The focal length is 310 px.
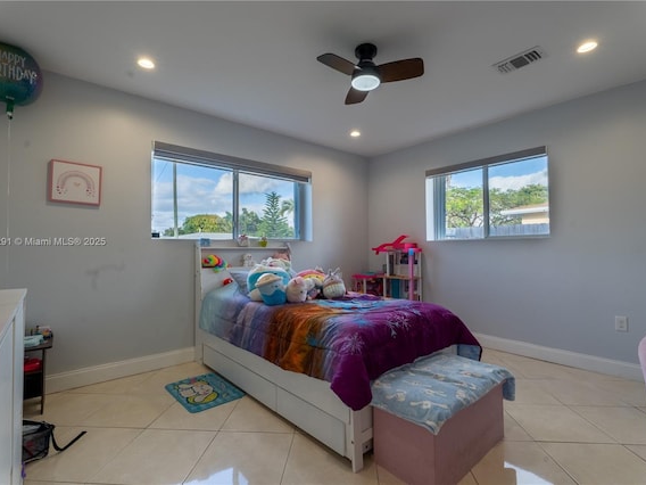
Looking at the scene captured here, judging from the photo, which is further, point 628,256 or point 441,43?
point 628,256

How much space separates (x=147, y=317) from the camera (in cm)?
293

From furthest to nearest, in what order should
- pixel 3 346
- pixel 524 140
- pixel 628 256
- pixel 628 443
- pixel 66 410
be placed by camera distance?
pixel 524 140 > pixel 628 256 > pixel 66 410 > pixel 628 443 > pixel 3 346

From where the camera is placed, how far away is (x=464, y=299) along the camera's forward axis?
3.78 m

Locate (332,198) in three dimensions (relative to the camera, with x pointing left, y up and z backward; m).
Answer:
(-0.14, 0.62, -4.43)

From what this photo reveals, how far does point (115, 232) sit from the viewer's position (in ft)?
9.10

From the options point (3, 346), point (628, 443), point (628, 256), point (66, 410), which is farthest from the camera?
point (628, 256)

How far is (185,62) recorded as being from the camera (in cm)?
237

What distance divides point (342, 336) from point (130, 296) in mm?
2164

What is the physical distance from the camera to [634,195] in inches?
106

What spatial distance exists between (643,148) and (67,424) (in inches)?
189

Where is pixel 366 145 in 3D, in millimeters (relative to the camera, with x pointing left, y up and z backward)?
(-598, 1331, -4302)

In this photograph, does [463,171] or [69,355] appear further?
[463,171]

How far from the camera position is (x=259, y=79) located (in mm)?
2605

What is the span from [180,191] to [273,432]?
2.44 metres

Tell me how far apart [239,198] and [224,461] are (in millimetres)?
2604

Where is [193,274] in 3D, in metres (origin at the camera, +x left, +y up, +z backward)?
(1.32, -0.33, -3.21)

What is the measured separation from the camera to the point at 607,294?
282 centimetres

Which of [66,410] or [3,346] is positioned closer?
[3,346]

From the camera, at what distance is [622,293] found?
274 cm

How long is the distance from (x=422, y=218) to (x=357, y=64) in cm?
239

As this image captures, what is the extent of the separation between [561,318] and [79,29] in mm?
4539

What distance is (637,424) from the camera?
78.1 inches
